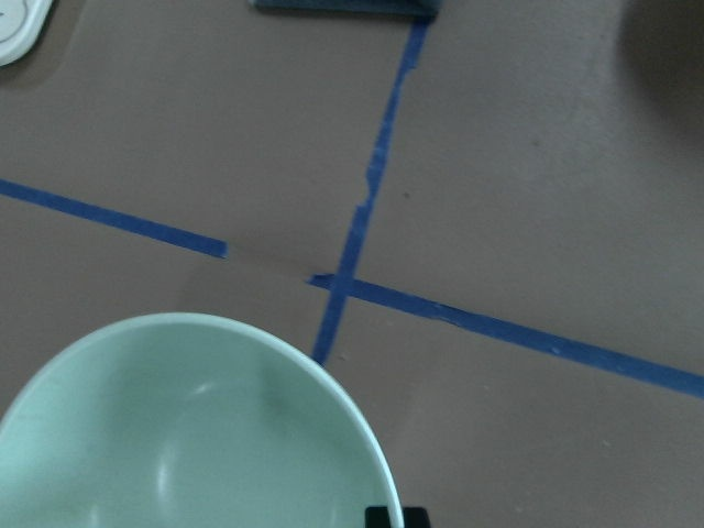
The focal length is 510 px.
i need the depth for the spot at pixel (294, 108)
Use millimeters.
304 mm
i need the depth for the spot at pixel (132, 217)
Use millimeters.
311 mm
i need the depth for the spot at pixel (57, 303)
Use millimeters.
309 mm
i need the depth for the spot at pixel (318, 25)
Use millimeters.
313 mm
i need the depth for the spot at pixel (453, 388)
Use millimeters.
255 mm
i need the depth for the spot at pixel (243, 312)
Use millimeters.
284 mm
